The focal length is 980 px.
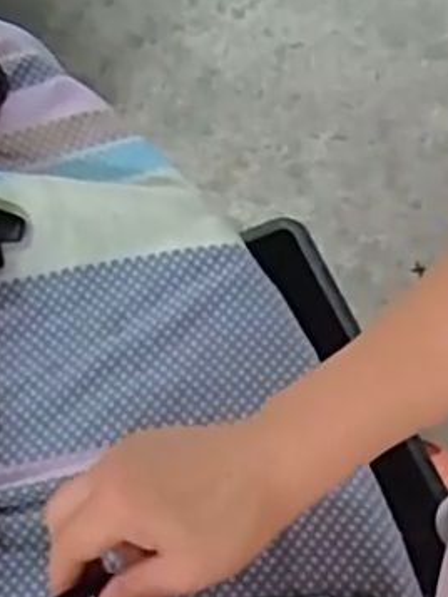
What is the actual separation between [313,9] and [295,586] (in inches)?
54.45

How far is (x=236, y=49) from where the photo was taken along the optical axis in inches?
65.84

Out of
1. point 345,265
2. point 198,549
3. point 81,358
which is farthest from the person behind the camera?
point 345,265

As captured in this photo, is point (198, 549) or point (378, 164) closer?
point (198, 549)

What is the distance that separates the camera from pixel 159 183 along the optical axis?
1.838 feet

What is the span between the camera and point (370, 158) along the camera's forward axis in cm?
152.4

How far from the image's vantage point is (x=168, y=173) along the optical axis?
56.5cm

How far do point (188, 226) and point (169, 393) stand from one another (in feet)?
0.33

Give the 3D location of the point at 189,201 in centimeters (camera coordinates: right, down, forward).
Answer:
(-1.9, -5.4, 55.6)

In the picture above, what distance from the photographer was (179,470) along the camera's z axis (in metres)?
0.40

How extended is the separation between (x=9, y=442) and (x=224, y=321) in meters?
0.13

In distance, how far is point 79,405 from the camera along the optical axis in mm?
506

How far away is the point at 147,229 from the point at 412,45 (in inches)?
49.30

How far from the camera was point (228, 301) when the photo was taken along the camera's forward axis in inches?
20.97

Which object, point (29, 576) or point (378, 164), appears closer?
point (29, 576)

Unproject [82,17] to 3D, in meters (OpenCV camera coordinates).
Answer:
(-0.238, -0.469, 1.692)

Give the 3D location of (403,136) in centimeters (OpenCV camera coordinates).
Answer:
(28.1, -25.1, 157.1)

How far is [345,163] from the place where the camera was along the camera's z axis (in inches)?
59.93

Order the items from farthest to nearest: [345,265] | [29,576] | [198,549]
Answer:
[345,265]
[29,576]
[198,549]

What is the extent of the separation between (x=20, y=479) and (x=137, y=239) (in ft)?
0.48

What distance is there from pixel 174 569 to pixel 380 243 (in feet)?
3.67

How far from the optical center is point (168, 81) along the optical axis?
1.65 metres

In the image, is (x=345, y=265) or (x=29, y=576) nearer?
(x=29, y=576)
